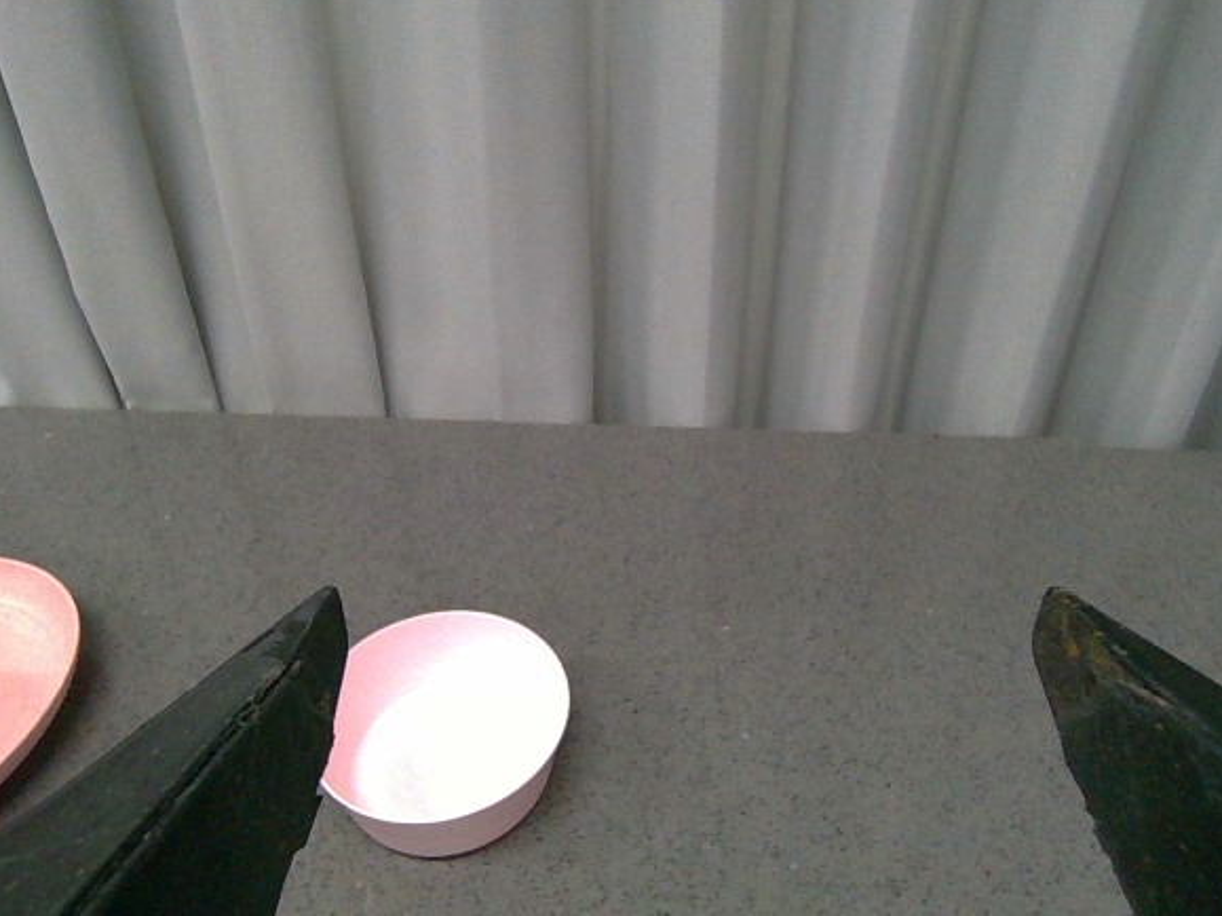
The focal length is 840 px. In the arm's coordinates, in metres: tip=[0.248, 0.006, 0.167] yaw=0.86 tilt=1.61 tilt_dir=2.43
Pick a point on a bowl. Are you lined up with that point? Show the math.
Bowl: pixel (446, 729)
Spot straight below the gripper: below the picture
Gap right in the picture ≈ -0.100 m
Gap up in the picture ≈ 0.237 m
Picture right, in the arm's axes = (cos(yaw), sin(yaw)) = (cos(0.86), sin(0.86)) = (0.652, 0.758)
Picture up, in the arm's axes = (-sin(yaw), cos(yaw)) = (-0.758, 0.652)
Move = gap right · picture right + gap up · picture up = -0.100 · (0.652, 0.758) + 0.237 · (-0.758, 0.652) = (-0.245, 0.079) m
Goal = tip + move = (0.248, 0.006) + (-0.245, 0.079) = (0.003, 0.085) m
Distance to move = √((-0.245)² + 0.079²) = 0.257 m
Lined up (within 0.02 m)? 0.257 ≥ 0.02, so no
